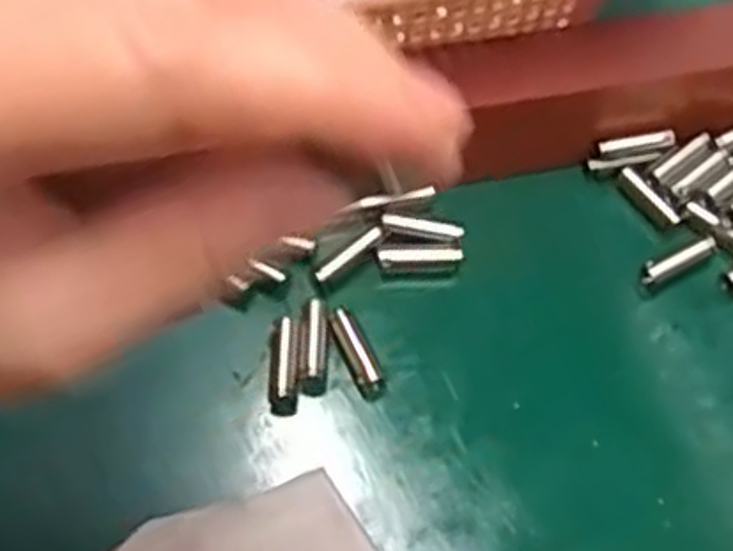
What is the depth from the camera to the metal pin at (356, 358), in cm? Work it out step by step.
Opposite edges: (332, 305), (378, 398)
Actual size across the line of sight ≈ 2.9 cm
Apparent size = √((378 − 332)² + (398 − 305)²) = 104 px
Focal length ≈ 1100 px
Depth = focal length × actual size ÷ apparent size = 1100 × 2.9 ÷ 104 = 30.7 cm
